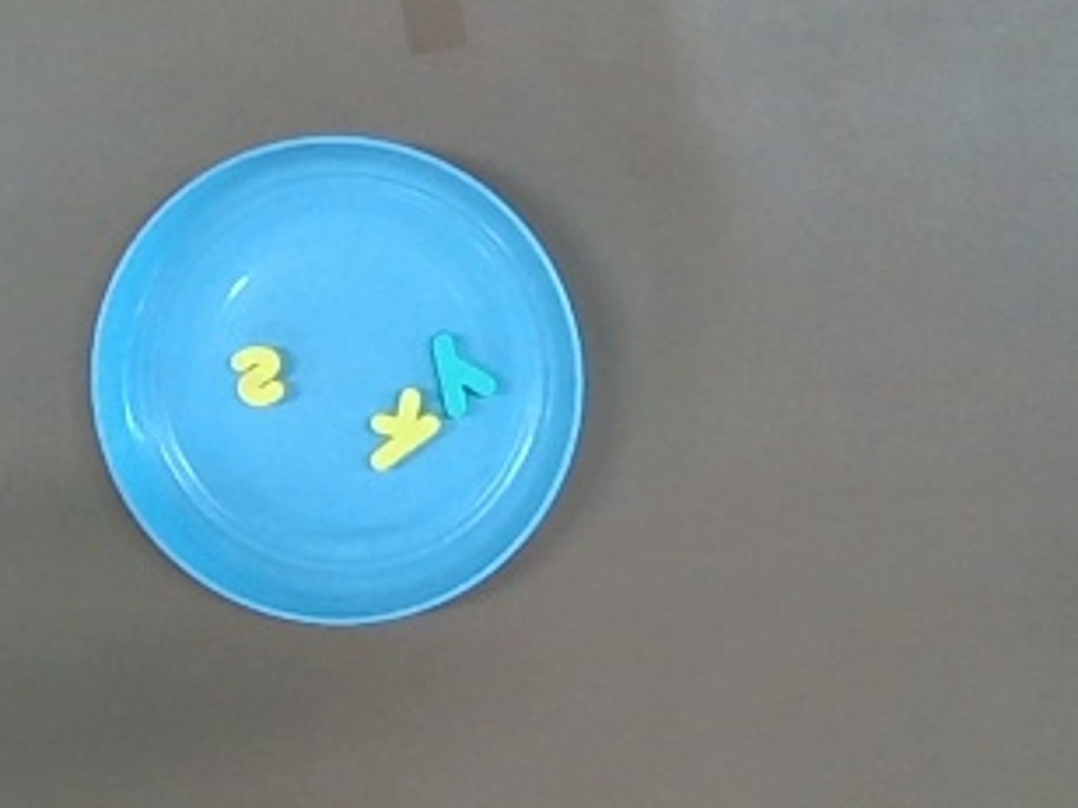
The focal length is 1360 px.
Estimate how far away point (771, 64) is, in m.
0.556
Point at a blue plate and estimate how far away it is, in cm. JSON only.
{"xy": [323, 253], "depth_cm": 55.8}
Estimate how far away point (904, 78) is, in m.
0.556
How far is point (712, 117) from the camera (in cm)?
55.8
